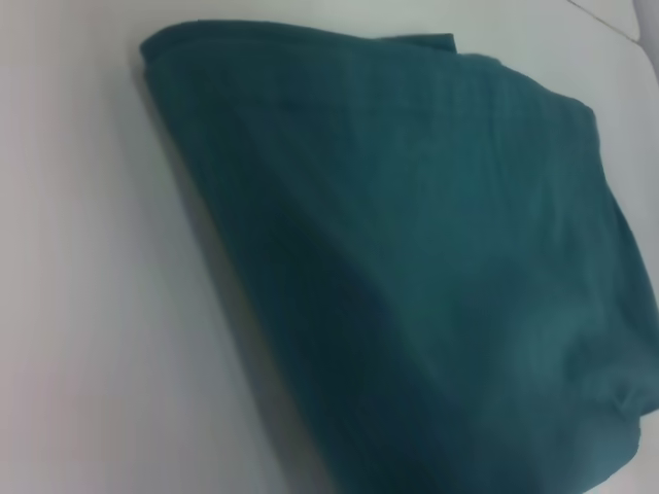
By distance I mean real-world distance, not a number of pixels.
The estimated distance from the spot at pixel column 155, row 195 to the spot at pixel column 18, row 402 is 0.072 metres.
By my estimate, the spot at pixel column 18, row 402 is 0.153 metres from the camera.
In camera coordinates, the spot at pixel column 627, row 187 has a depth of 0.491 metres.
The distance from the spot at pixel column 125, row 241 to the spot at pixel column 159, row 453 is 0.061 metres.
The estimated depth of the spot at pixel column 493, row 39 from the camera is 0.391 metres.
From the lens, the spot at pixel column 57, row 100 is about 0.181 metres away.
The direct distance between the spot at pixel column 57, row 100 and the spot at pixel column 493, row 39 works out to 0.291 metres.
